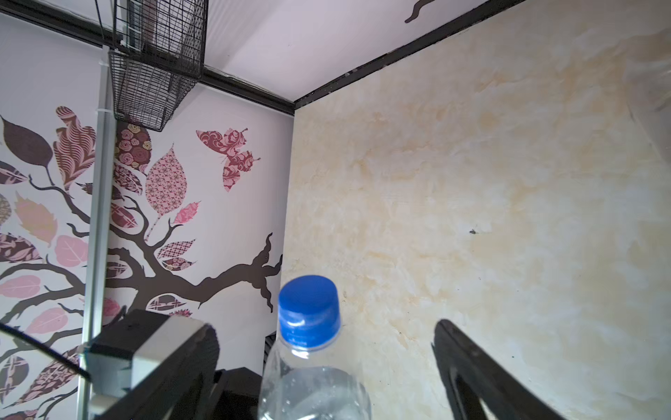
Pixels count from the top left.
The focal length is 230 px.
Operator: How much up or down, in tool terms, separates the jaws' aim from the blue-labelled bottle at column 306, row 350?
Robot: 1.9 cm down.
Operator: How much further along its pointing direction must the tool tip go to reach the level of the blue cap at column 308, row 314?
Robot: 0.9 cm.
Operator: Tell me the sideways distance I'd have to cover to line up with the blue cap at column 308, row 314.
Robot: 0.6 cm left.
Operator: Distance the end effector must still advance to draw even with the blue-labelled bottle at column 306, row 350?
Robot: 0.6 cm.
